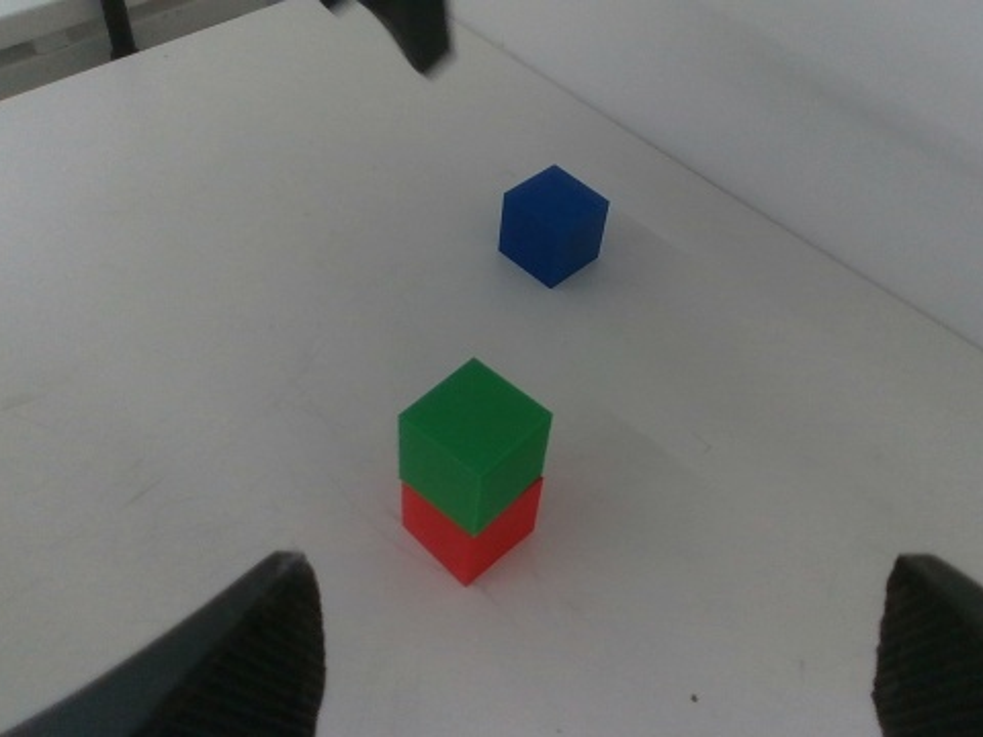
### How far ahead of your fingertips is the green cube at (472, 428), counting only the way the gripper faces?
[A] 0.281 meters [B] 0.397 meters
A

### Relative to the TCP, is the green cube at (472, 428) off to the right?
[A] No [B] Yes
A

